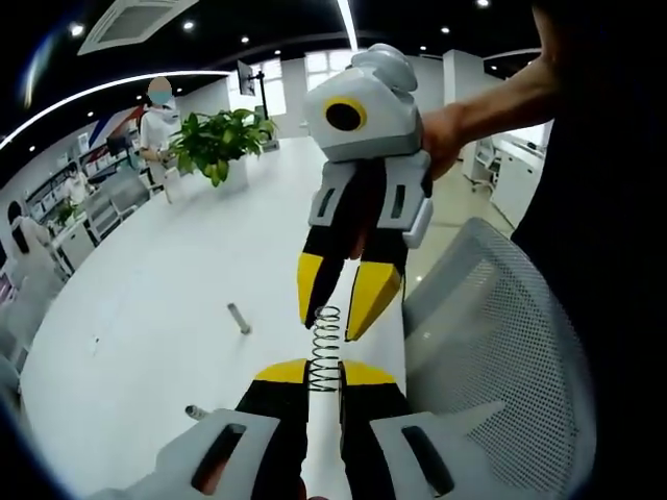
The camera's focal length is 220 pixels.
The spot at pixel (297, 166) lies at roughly 0.911 meters from the camera.
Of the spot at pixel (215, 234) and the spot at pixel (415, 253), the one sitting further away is the spot at pixel (415, 253).
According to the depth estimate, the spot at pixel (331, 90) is 0.106 meters from the camera.
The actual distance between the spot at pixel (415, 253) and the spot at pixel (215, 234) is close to 1.451 meters.
